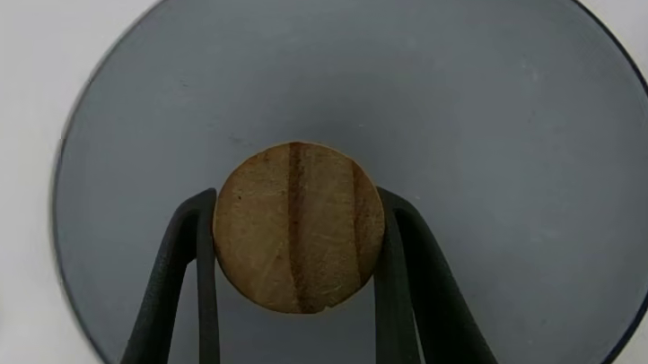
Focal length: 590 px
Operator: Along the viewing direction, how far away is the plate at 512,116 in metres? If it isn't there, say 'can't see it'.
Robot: 0.254
